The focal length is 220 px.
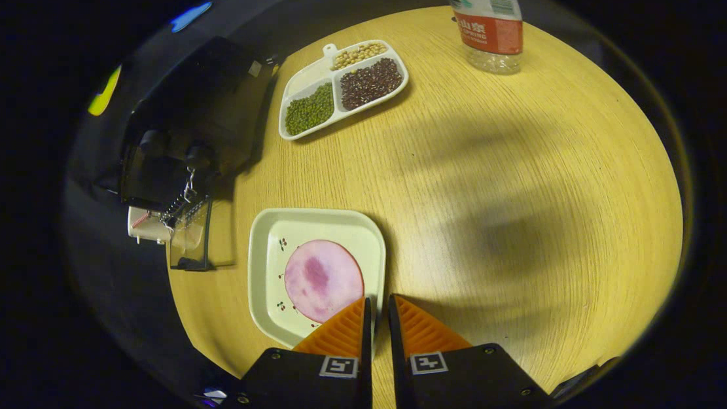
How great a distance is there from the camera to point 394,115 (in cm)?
17.1

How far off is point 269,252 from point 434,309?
168mm

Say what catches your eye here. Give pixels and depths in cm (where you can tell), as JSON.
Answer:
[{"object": "wooden table", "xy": [510, 200], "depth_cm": 11.5}, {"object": "cream plate", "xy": [267, 233], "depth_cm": 20.2}, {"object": "water bottle", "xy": [487, 23]}, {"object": "oven", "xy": [202, 96]}]

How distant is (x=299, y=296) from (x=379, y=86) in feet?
0.757

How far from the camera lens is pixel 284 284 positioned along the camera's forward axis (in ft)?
0.581

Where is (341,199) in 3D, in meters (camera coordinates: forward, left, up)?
(0.175, 0.018, 0.005)

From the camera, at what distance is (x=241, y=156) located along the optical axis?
228 mm

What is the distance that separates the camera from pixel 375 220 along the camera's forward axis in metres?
0.156

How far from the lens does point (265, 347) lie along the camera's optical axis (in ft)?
0.621

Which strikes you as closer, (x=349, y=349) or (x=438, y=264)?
(x=349, y=349)

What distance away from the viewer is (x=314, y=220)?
0.175 m

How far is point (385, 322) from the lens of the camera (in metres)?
0.131

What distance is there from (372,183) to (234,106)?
0.227 metres

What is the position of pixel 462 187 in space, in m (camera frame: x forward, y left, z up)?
(0.133, -0.068, 0.014)

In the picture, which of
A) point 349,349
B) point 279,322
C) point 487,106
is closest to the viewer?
point 349,349

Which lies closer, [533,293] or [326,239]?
[533,293]

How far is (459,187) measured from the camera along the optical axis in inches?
5.26

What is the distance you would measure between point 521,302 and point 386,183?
0.462 ft
